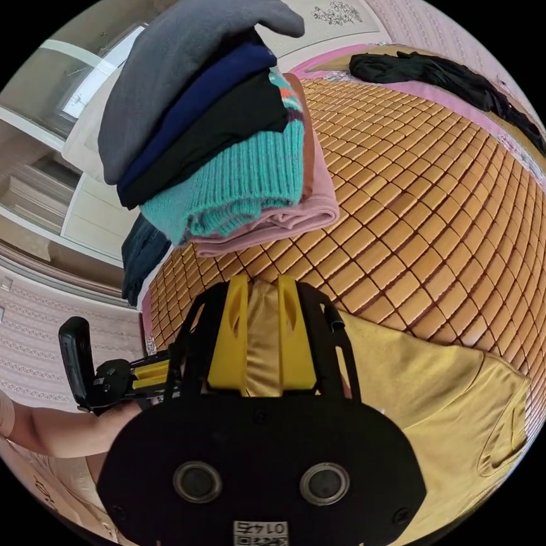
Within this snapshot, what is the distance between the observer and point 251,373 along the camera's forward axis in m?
0.149

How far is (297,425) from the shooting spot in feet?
0.131

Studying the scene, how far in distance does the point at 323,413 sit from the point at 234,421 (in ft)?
0.088

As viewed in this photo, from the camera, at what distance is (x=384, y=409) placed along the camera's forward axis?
0.303 ft

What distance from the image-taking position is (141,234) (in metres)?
0.261

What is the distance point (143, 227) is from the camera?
0.268m

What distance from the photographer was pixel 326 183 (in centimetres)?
14.6

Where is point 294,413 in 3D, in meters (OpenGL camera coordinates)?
(0.007, -0.042, -0.043)

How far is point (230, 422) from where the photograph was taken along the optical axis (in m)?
0.040

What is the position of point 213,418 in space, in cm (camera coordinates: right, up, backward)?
(-1.7, -4.3, -4.1)

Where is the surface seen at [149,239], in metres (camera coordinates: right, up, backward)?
(-0.212, 0.058, -0.258)

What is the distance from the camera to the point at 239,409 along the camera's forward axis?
4.4 cm

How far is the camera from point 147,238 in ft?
0.845
